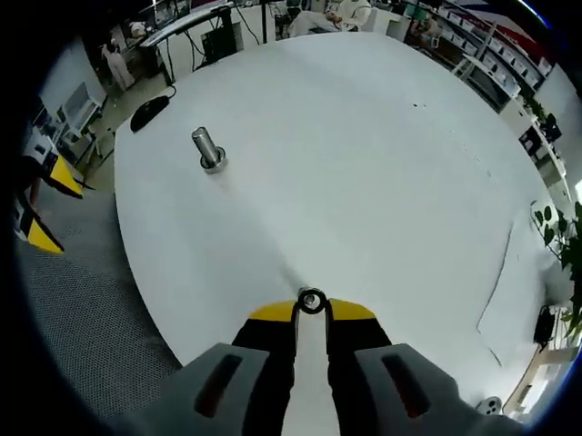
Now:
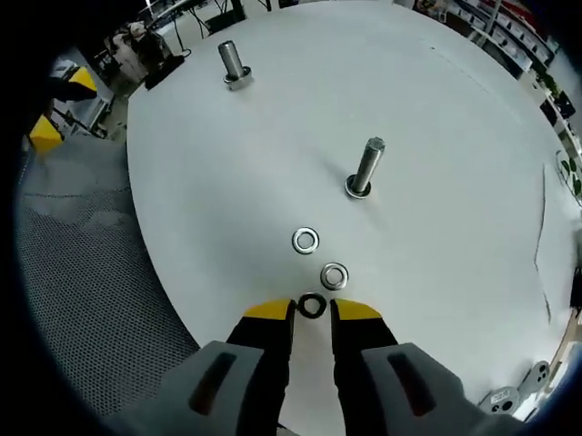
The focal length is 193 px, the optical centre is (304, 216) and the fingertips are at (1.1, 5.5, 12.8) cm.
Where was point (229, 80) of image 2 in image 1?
[205, 164]
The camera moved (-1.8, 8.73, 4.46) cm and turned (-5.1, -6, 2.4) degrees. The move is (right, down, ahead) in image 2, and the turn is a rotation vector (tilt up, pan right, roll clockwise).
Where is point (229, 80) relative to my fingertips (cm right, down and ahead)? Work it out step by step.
Same point in image 1: (205, 164)
Lens distortion: too large to triangulate
Estimated depth ≈ 17.7 cm
Right of the camera ≈ -9.1 cm
Down from the camera ≈ -16.5 cm
Offset = (right, down, depth) - fingertips = (-9.1, -16.5, 17.7) - (1.1, 5.5, 12.8) = (-10.2, -22.0, 4.9) cm
Between the fingers? no
